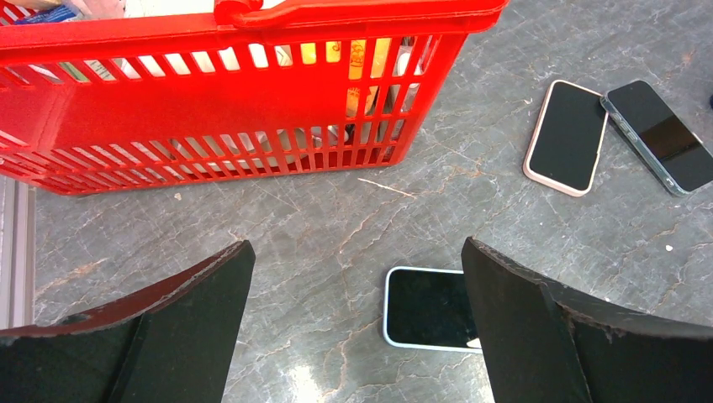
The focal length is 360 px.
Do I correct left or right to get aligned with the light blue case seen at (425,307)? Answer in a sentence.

Aligning the TCP with the light blue case seen at (425,307) requires a shift to the right.

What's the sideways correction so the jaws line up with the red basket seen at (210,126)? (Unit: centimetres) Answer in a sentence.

In the left-right direction, the red basket seen at (210,126) is displaced from the claw by 11.9 cm to the left.

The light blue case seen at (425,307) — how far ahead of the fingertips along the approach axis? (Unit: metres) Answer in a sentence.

Ignoring sideways offset, the light blue case seen at (425,307) is ahead of the fingertips along the approach axis by 0.063 m.

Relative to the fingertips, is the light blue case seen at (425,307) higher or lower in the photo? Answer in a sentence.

The light blue case seen at (425,307) is lower in the photo.

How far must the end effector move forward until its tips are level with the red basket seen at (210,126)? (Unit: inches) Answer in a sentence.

Ignoring sideways offset, the red basket seen at (210,126) is ahead of the fingertips along the approach axis by 6.0 in.

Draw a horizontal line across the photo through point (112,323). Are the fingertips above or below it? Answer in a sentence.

The fingertips appear above point (112,323) in the photo.

